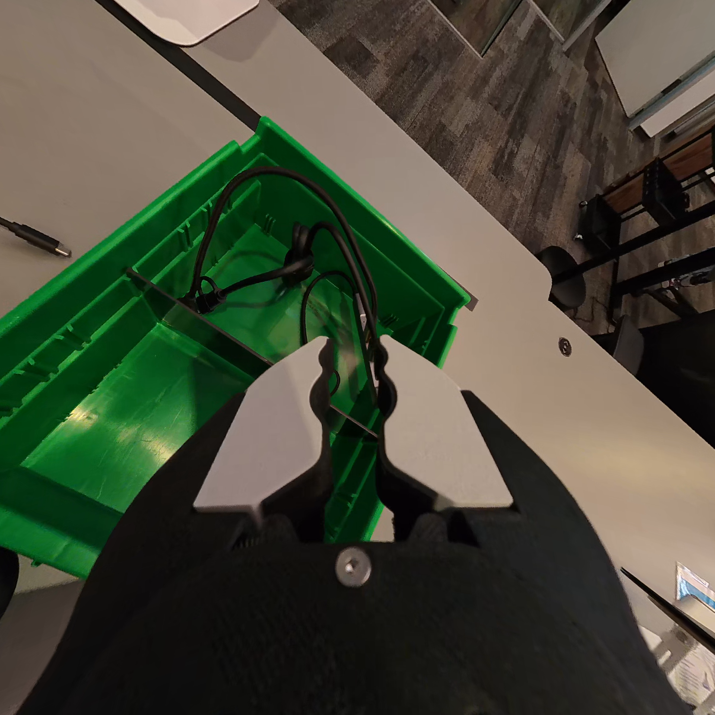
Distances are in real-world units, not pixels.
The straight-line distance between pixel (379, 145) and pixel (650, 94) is one hundred fifty-seven inches.
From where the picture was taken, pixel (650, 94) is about one hundred five inches away.
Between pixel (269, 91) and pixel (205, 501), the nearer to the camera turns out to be pixel (205, 501).
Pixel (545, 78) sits ninety inches from the camera.
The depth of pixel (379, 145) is sixteen inches.
